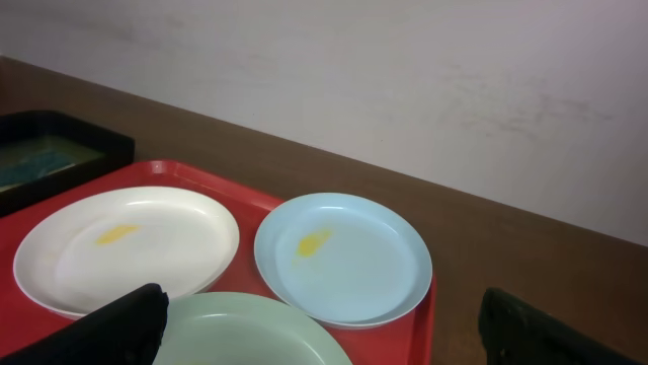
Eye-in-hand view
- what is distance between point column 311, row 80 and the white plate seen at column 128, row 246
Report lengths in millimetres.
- approx. 419 millimetres
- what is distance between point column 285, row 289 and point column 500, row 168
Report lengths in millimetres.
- approx. 455 millimetres
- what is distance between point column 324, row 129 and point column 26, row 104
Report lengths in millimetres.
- approx. 552 millimetres
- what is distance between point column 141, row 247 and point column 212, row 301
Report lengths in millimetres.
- approx. 115 millimetres
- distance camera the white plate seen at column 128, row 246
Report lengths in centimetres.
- approx. 32.8 centimetres
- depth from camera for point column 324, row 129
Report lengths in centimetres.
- approx. 64.5 centimetres
